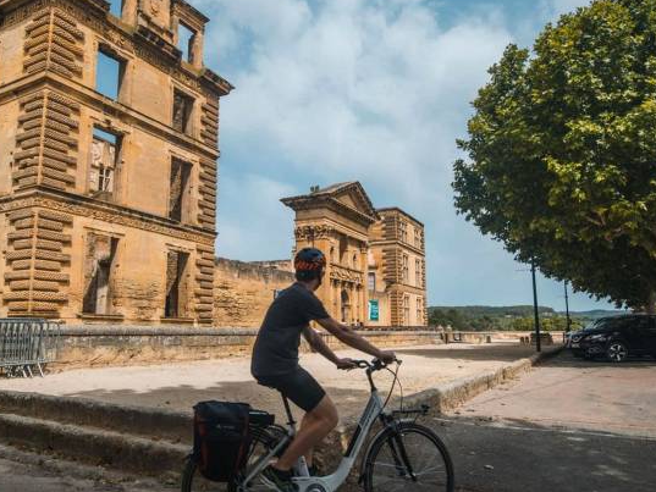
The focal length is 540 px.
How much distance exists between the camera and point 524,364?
15.9 meters

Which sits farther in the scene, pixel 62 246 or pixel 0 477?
pixel 62 246

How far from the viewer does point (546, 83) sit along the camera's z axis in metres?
17.3

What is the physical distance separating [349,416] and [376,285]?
4252 centimetres

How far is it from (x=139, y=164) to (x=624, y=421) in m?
16.3

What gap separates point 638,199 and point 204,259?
14.7 metres

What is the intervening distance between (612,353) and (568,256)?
355 cm

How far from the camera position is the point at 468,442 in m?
6.09

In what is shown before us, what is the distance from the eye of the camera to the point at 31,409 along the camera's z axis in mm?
6186

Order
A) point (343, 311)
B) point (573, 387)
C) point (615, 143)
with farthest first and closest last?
point (343, 311)
point (615, 143)
point (573, 387)

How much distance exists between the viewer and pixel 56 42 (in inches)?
632

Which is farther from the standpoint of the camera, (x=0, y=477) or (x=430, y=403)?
(x=430, y=403)

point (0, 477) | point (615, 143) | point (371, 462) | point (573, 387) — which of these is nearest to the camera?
point (371, 462)

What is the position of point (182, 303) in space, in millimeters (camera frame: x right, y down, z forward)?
(-5820, 2288, 20846)

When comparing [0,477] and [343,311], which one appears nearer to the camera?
[0,477]

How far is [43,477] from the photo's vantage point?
4610mm

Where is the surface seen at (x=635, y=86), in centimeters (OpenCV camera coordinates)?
(860, -451, 1629)

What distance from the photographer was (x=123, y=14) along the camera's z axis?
764 inches

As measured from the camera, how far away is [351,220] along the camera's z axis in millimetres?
40392

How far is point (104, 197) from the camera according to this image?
18.0 meters

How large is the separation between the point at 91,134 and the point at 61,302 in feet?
18.5

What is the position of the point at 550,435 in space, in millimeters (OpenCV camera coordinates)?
(2563, 2220, 6579)

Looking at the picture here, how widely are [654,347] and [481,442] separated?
644 inches
